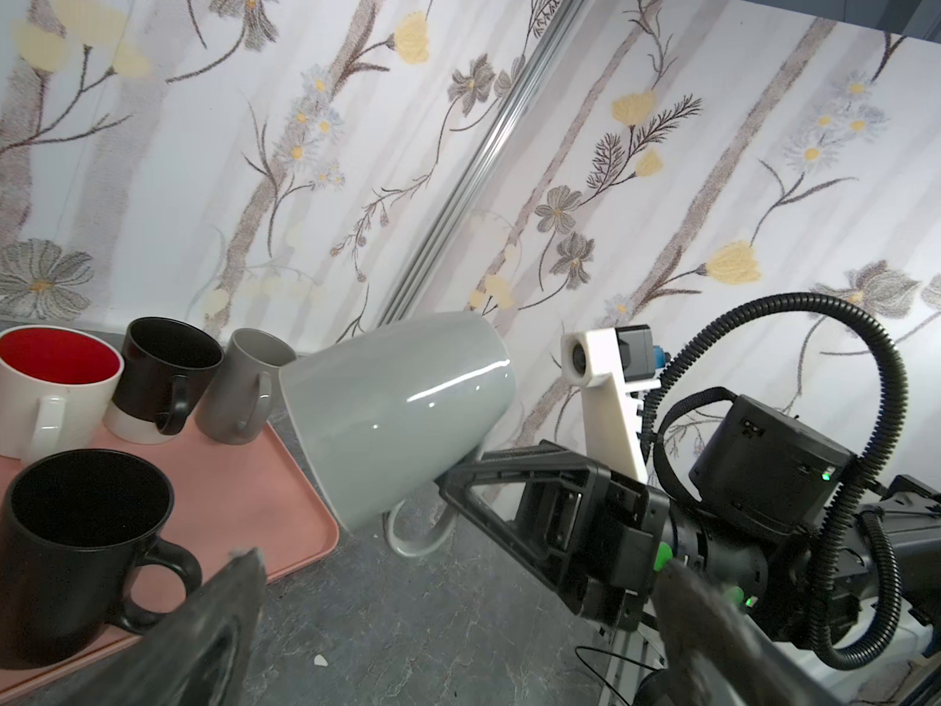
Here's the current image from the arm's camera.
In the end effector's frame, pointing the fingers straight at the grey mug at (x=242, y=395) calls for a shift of 0.245 meters left and 0.162 meters down.
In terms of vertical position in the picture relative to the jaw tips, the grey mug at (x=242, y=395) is further up.
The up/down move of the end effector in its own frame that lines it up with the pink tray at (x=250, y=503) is 0.247 meters down.
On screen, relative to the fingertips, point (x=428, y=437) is higher.
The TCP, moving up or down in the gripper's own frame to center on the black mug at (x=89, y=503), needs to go 0.133 meters down.
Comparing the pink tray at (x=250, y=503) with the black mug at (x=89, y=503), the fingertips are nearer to the black mug.
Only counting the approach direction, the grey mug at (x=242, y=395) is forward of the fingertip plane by 0.327 meters.
